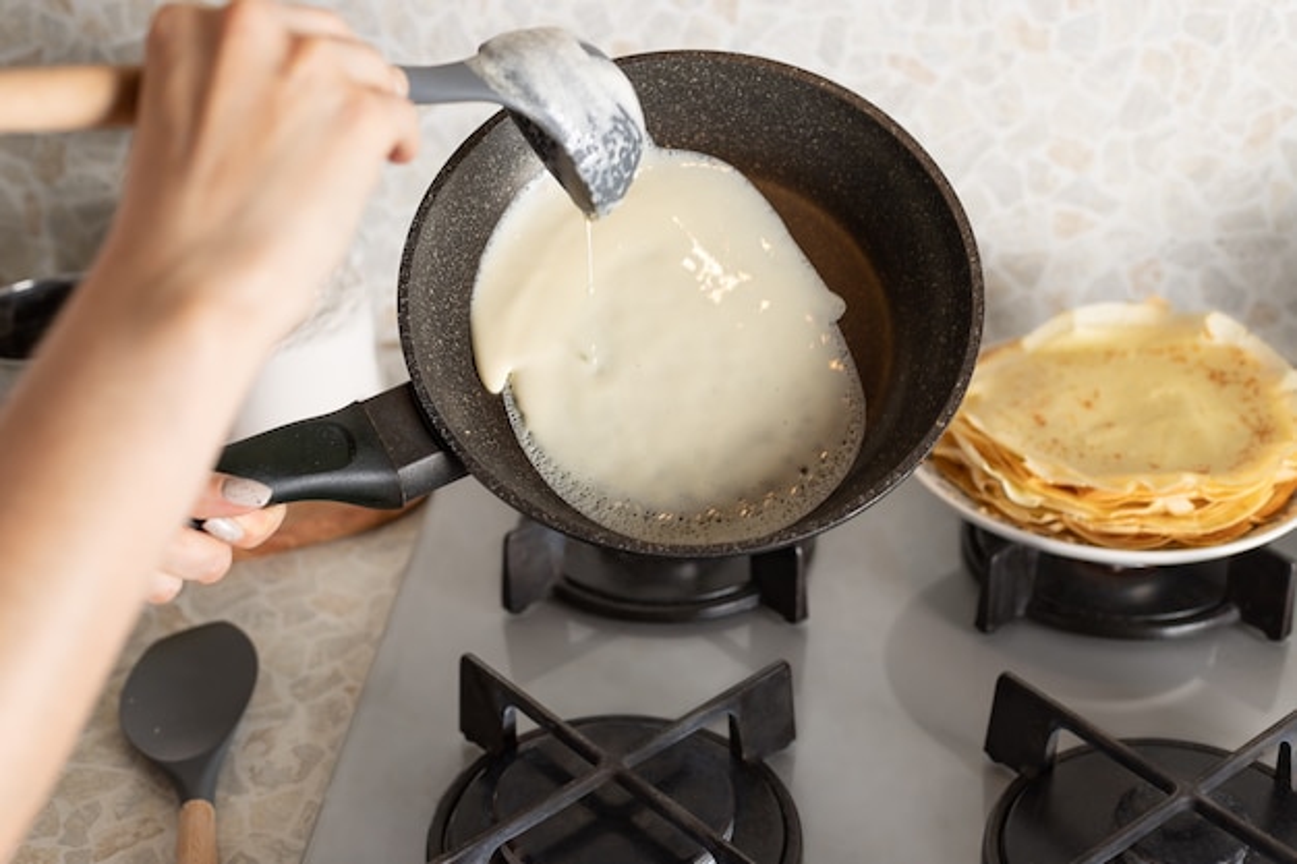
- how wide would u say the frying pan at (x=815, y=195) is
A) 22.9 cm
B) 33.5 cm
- A) 22.9 cm
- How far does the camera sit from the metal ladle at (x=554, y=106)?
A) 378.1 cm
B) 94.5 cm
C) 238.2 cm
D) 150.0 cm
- B) 94.5 cm
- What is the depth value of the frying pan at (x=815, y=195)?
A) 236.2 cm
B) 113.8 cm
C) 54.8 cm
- B) 113.8 cm
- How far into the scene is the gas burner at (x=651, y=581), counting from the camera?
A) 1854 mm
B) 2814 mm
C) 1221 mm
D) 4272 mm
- C) 1221 mm
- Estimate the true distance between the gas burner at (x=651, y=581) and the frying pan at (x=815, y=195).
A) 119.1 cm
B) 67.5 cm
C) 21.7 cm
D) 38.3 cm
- C) 21.7 cm
